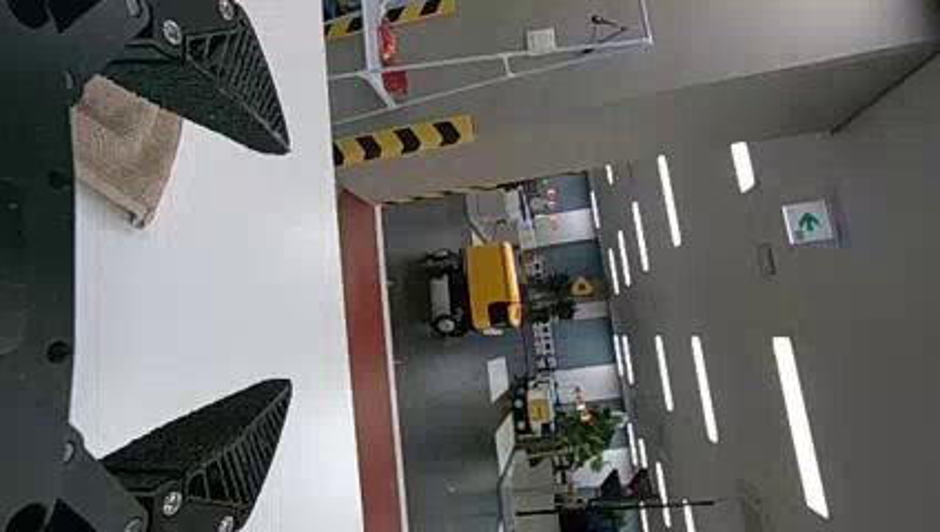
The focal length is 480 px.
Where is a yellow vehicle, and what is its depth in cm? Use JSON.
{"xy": [475, 275], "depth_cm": 414.2}
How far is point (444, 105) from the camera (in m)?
2.179
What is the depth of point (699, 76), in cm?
198.9
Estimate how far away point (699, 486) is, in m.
6.733
